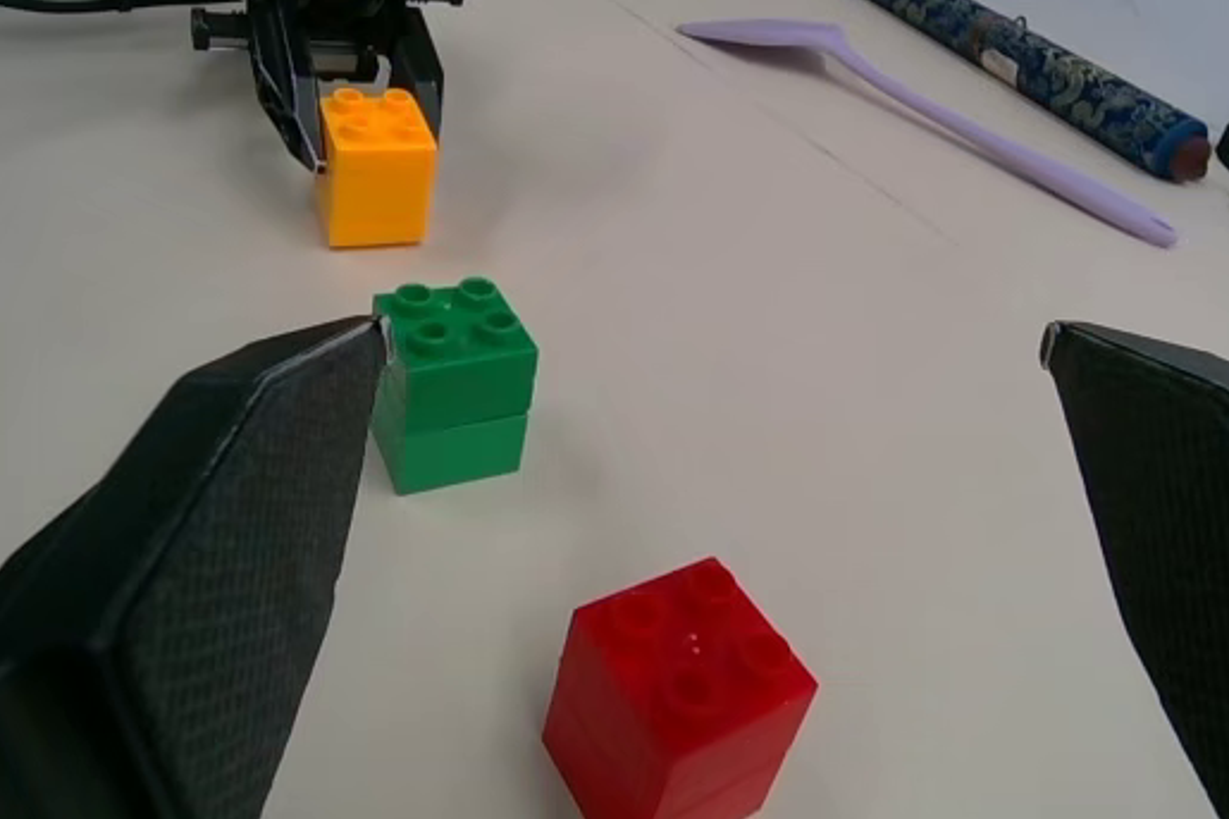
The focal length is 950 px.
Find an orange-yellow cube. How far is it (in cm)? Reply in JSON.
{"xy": [378, 142], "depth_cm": 28.7}
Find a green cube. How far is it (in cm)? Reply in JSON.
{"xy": [464, 368], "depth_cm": 21.1}
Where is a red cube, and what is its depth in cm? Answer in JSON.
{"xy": [681, 700], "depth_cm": 14.7}
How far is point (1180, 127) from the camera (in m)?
0.579
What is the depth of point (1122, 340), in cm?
9.0
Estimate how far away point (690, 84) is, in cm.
51.6
